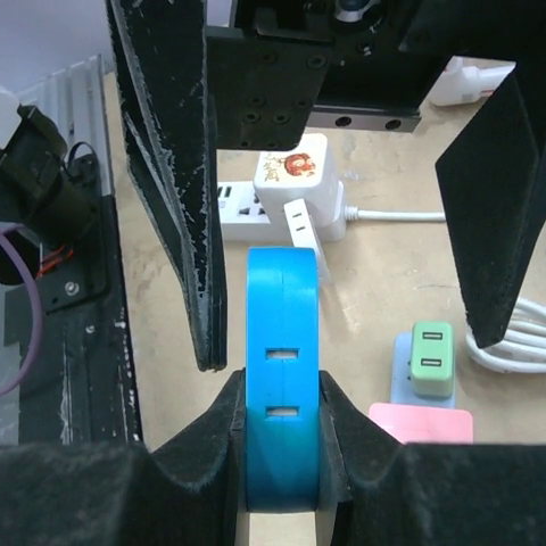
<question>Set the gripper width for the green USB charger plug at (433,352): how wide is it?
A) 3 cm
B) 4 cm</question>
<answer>A</answer>
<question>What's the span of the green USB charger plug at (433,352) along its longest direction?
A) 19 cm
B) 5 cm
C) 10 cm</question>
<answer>B</answer>
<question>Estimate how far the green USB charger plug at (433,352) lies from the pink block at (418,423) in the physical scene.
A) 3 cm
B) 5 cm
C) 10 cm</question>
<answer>B</answer>
